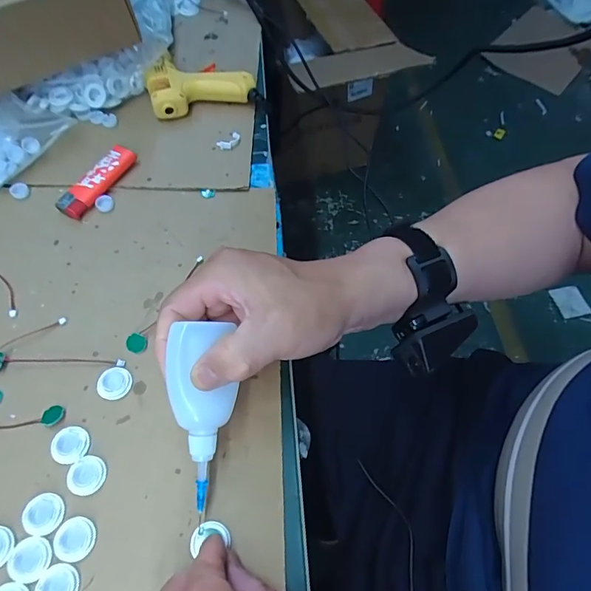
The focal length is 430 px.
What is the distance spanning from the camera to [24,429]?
28.5cm

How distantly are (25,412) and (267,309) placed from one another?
0.613 ft

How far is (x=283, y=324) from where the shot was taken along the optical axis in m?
0.242

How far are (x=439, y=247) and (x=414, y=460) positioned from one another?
0.210m

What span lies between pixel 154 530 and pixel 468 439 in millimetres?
279

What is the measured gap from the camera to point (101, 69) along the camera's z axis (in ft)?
1.412

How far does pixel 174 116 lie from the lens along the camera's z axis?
43.0cm

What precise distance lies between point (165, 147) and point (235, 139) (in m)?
0.066

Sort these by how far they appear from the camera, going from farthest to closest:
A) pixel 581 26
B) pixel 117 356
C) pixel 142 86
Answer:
pixel 581 26, pixel 142 86, pixel 117 356

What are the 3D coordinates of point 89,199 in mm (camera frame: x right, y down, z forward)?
(-176, -82, 370)

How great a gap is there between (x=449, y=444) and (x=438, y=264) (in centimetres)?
19.3

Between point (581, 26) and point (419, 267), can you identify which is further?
point (581, 26)

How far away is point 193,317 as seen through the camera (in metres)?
0.267

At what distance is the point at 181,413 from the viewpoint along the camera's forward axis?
0.251 meters

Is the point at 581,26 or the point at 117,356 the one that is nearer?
the point at 117,356

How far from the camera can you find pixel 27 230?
1.196 feet

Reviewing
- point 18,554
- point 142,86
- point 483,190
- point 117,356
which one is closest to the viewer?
point 18,554

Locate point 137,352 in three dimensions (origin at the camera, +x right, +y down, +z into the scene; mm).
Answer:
(-116, 41, 316)

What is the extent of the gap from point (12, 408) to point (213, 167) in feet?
0.830

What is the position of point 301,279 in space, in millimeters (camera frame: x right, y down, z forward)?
(4, -10, 262)

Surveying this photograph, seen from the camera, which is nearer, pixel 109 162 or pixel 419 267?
pixel 419 267

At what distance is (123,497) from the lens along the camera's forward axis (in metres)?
0.270

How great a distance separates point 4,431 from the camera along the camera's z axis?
28.5 centimetres
